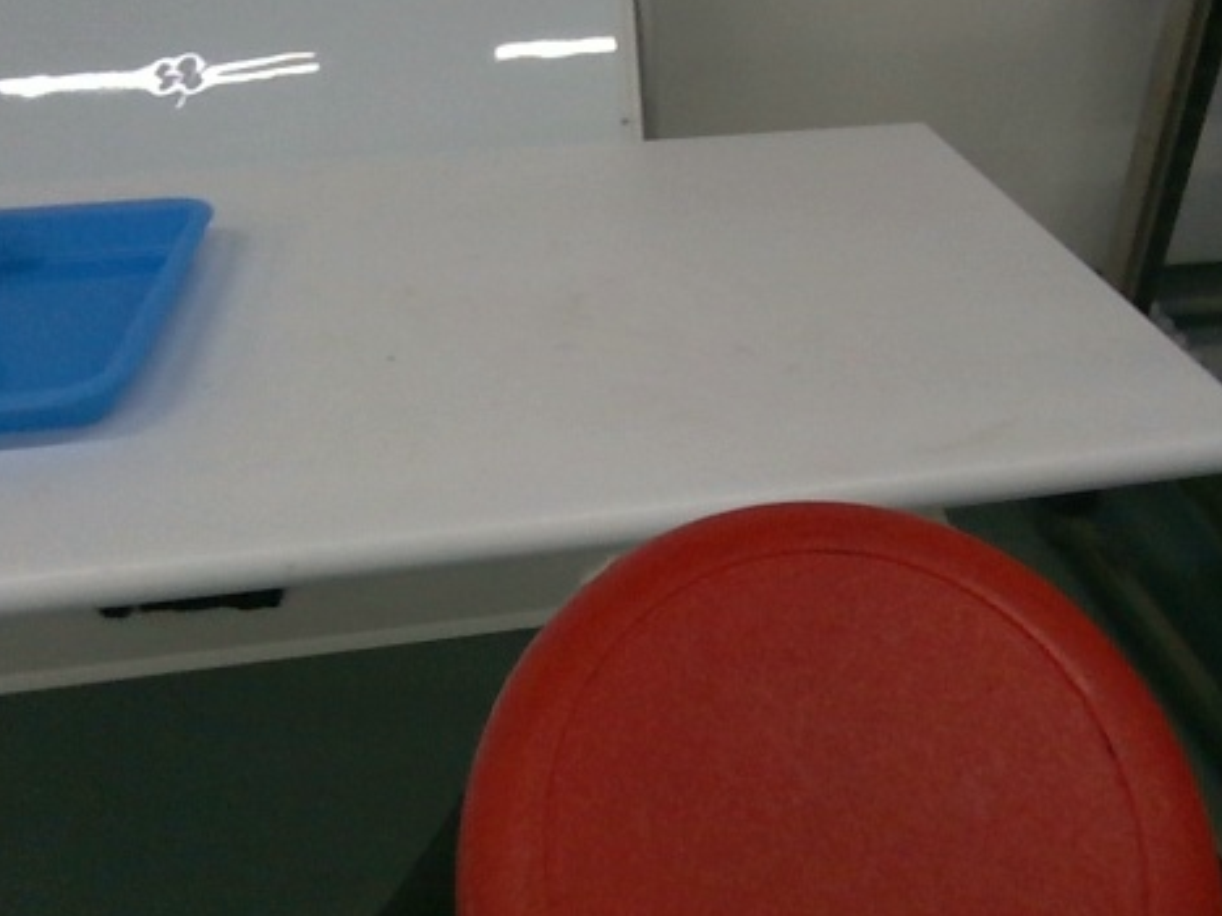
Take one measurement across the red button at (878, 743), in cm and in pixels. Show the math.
True span ≈ 4.7 cm
Opposite edges: (480, 743), (1178, 743)
Apparent span = 1178 - 480 = 698 px
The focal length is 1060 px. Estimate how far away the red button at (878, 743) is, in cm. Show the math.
Distance from the camera = focal length × true span / apparent span = 1060 × 4.7 / 698 = 7.1 cm
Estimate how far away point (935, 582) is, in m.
0.072
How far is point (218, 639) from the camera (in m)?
0.664
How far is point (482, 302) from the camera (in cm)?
66.8
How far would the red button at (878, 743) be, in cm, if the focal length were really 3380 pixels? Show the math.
Distance from the camera = focal length × true span / apparent span = 3380 × 4.7 / 698 = 22.8 cm
